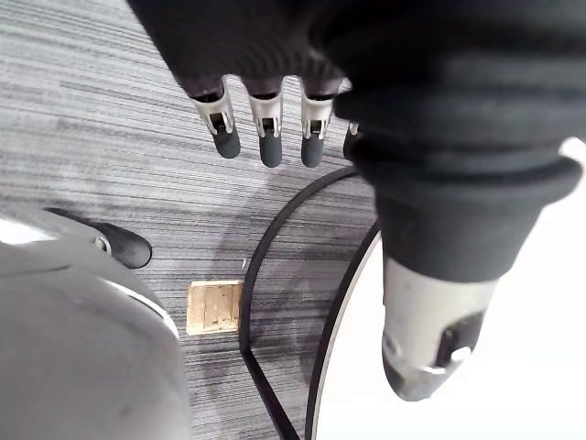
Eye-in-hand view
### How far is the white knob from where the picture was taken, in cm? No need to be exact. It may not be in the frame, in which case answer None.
None

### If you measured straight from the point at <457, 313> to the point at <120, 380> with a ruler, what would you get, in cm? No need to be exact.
14

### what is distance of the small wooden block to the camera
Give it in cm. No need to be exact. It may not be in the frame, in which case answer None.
56

